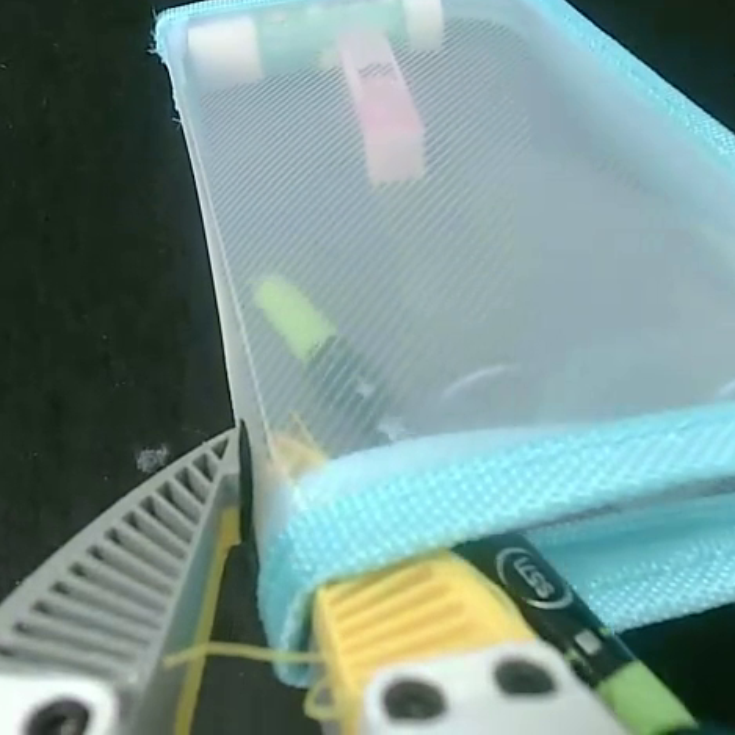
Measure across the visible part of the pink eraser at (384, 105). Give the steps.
Real size ≈ 1.9 cm
Opposite edges: (357, 112), (411, 99)
Size in pixels = √((411 − 357)² + (112 − 99)²) = 56 px
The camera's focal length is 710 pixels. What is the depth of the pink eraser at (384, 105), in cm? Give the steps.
Depth = focal length × real size / size in pixels = 710 × 1.9 / 56 = 24.1 cm
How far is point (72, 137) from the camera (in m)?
0.244
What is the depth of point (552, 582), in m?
0.098
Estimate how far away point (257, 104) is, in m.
0.242
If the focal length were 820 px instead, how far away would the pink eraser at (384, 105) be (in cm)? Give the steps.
Depth = focal length × real size / size in pixels = 820 × 1.9 / 56 = 27.8 cm
